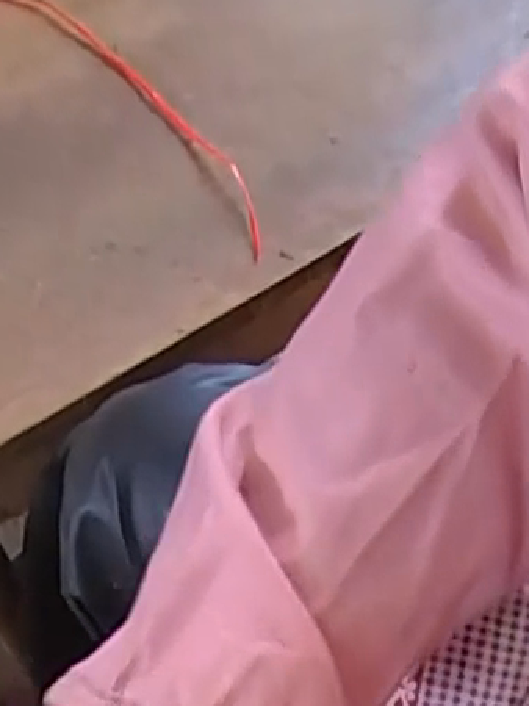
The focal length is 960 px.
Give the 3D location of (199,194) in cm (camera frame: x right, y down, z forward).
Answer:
(-3.8, -9.1, 56.4)

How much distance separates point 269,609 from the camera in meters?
0.258

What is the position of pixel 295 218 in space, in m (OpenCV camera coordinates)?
(0.017, -0.077, 0.557)

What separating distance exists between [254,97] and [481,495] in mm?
397

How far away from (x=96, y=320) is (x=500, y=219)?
0.269 metres

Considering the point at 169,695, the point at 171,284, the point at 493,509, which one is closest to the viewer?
the point at 169,695

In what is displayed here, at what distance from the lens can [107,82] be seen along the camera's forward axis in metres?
0.635

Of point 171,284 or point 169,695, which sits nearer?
point 169,695

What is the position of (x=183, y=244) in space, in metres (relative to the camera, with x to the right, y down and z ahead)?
(-0.045, -0.060, 0.539)

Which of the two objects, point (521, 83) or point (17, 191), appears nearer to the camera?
point (521, 83)

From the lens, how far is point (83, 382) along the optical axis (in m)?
0.483

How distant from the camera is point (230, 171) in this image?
0.571 meters

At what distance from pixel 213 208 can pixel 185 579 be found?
32.3 cm

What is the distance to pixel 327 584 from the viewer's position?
26.5 cm

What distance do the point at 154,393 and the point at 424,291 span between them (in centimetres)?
19.2

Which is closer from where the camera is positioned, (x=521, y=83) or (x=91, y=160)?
(x=521, y=83)

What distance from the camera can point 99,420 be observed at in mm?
452

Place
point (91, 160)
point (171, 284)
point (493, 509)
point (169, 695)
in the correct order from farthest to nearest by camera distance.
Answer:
1. point (91, 160)
2. point (171, 284)
3. point (493, 509)
4. point (169, 695)

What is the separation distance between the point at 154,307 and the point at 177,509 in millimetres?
222

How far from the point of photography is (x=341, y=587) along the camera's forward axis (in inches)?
10.43

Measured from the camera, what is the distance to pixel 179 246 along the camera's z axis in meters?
0.539

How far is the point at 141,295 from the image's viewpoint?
52.0 centimetres

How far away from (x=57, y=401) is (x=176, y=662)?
0.789 feet
